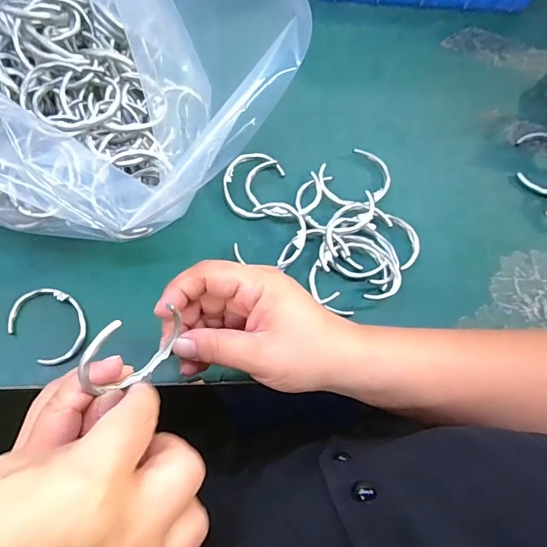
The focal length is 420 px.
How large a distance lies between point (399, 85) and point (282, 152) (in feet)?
0.49

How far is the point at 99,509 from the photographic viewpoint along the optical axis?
0.13 metres

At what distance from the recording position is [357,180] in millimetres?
407

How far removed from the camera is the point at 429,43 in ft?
1.60

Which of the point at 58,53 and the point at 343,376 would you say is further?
the point at 58,53

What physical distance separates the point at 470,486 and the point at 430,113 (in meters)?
0.36

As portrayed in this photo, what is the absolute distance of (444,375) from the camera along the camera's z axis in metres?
0.26

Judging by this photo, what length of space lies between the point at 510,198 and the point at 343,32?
24.8cm

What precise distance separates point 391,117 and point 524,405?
0.965 feet

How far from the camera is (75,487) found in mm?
132

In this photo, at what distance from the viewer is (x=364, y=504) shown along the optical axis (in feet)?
0.67

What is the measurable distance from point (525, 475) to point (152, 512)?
0.16 metres

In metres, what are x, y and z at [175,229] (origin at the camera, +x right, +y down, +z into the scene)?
(-0.091, -0.039, 0.365)

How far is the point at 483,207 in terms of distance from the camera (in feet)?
1.36

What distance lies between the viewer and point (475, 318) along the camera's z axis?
0.37 metres

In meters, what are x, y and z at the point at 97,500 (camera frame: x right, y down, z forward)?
(-0.061, 0.078, 0.133)

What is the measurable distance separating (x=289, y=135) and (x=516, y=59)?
24.9 cm

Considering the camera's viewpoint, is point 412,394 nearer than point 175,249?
Yes

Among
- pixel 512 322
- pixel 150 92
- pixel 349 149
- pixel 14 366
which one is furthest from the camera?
pixel 349 149

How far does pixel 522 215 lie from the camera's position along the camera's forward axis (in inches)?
16.46

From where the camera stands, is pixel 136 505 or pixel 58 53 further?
pixel 58 53

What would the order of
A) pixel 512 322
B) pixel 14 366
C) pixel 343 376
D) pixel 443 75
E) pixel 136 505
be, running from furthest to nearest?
pixel 443 75
pixel 512 322
pixel 14 366
pixel 343 376
pixel 136 505

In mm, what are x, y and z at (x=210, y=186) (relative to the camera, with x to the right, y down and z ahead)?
(-62, -81, 383)
